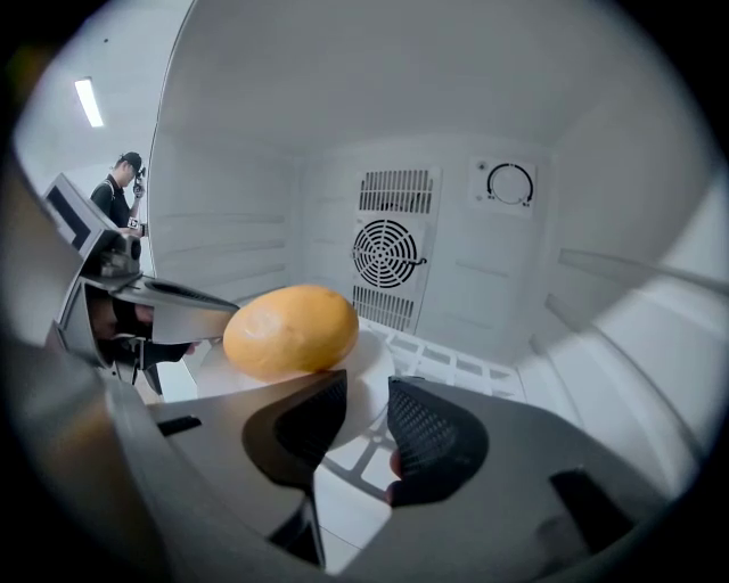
[request] Depth order question: does pixel (x=370, y=293) come after pixel (x=474, y=162) going away from the camera?
[reply] yes
[request] Depth order question: does pixel (x=494, y=238) come after pixel (x=358, y=290) going away from the camera?
[reply] no
[request] Depth order question: does pixel (x=330, y=164) come after pixel (x=444, y=167) going away from the camera?
[reply] yes
